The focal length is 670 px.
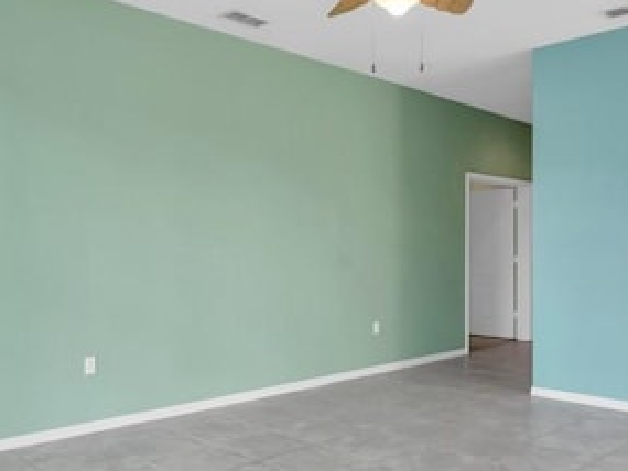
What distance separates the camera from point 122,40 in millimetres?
4609

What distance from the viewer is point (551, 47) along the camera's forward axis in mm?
5373

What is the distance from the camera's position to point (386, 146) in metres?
6.60

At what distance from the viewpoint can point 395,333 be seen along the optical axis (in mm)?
6674

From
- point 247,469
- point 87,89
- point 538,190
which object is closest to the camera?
point 247,469

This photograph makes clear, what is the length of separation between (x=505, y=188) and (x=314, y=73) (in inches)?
150

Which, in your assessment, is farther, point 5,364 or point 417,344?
point 417,344

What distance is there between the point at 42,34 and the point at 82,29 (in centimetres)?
27

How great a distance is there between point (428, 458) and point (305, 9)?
308cm

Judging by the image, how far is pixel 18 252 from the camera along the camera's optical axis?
413cm

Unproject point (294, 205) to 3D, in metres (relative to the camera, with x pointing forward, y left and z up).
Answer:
(5.74, 0.16, 0.25)

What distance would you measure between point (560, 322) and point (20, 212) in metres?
3.99

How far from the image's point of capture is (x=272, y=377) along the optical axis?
555cm

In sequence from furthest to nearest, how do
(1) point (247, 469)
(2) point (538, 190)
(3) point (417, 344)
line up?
1. (3) point (417, 344)
2. (2) point (538, 190)
3. (1) point (247, 469)

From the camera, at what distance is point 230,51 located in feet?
17.3

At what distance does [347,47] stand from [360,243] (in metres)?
1.81

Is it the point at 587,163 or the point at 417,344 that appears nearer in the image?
the point at 587,163

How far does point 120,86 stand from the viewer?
4.60 metres

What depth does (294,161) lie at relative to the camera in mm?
5740

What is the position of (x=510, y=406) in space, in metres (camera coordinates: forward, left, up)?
(5.05, -1.51, -1.31)

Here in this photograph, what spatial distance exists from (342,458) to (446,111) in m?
4.49

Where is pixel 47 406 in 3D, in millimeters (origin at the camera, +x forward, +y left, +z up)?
(4211, 1664, -1074)

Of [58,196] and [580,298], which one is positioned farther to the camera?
[580,298]
